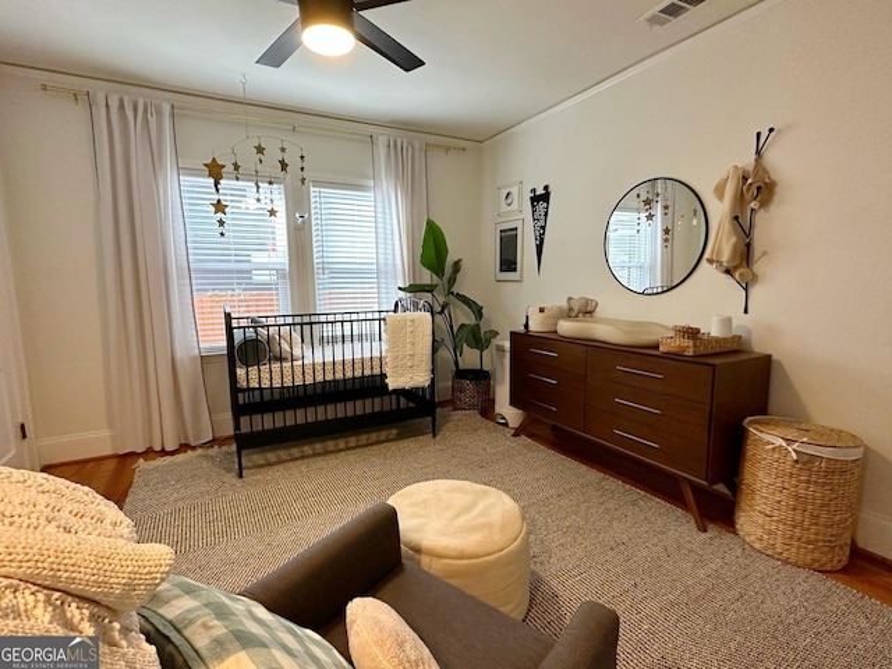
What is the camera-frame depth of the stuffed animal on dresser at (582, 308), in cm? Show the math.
Opposite edges: (566, 307), (598, 306)
Physical span across the line of sight: about 23.6 cm
Span in the image = sqrt((598 - 566)^2 + (307 - 306)^2) = 32 px
Focal length: about 430 px
Distance from the camera = focal length * physical span / span in the image = 430 * 23.6 / 32 = 317.1 cm
